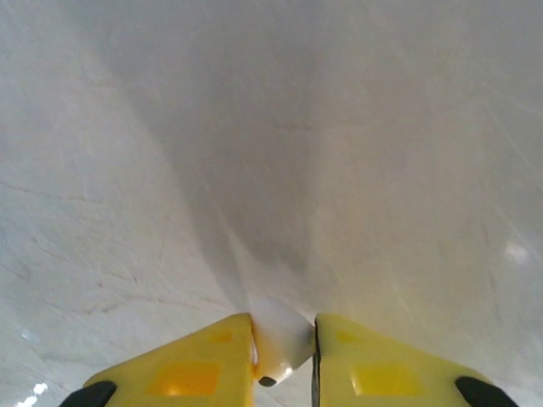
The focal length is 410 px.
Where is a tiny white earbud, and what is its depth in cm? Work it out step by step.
Location: (283, 331)
Endpoints: (279, 301), (288, 376)
Apparent size = sqrt((288 - 279)**2 + (376 - 301)**2) = 76 px
Real size ~ 1.5 cm
Distance = focal length * real size / apparent size = 410 * 1.5 / 76 = 8.1 cm
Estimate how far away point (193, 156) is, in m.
0.09
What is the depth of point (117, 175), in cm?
9.8
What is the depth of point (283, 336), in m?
0.08
